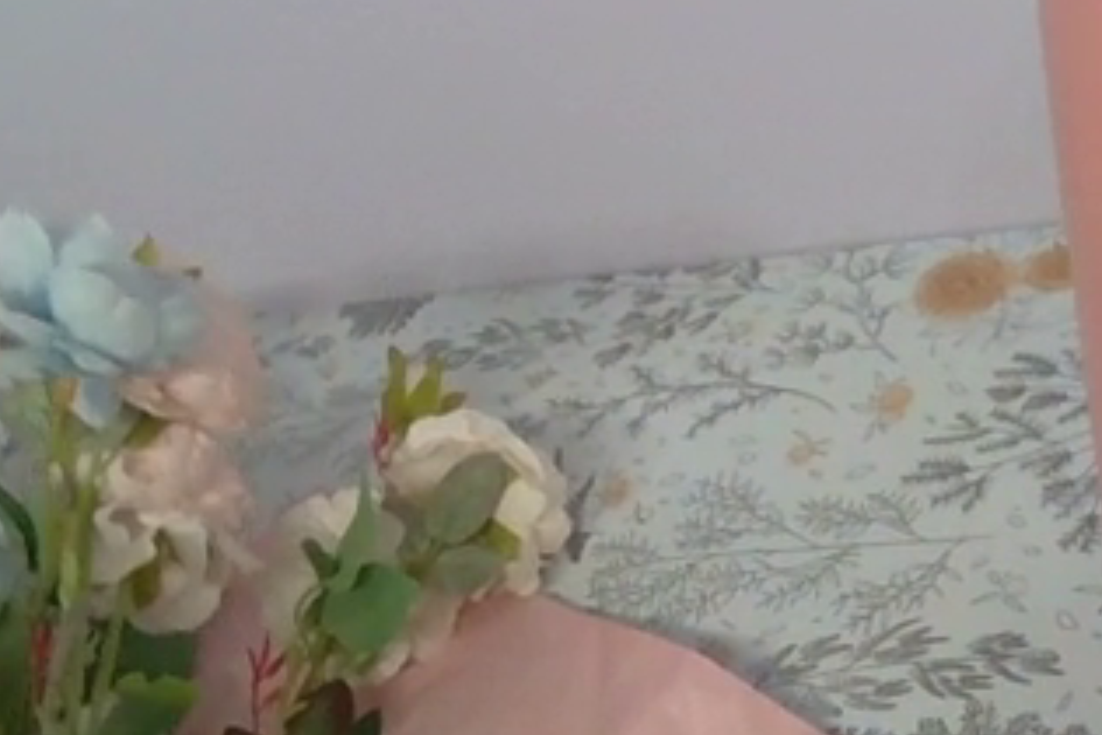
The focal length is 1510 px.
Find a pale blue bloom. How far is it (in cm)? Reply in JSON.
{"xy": [103, 313], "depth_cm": 46.2}
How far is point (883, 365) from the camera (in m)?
0.597
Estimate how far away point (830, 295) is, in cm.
63.9
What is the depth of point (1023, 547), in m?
0.511
